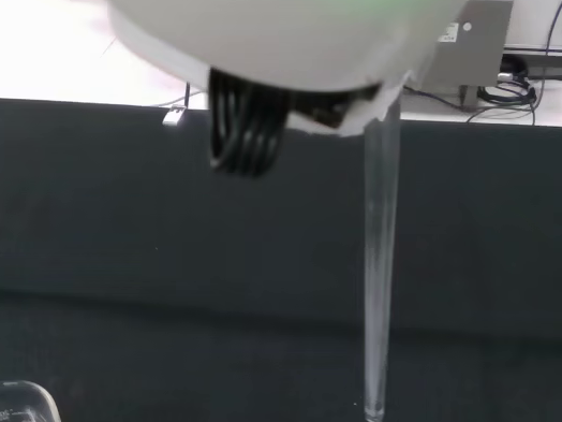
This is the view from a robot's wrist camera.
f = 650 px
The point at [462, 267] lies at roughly twenty-three inches from the camera.
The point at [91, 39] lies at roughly ninety-nine inches from the camera.
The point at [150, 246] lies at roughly twenty-four inches from the camera.
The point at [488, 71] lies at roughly eighty-seven inches from the camera.
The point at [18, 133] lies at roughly thirty-one inches from the camera.
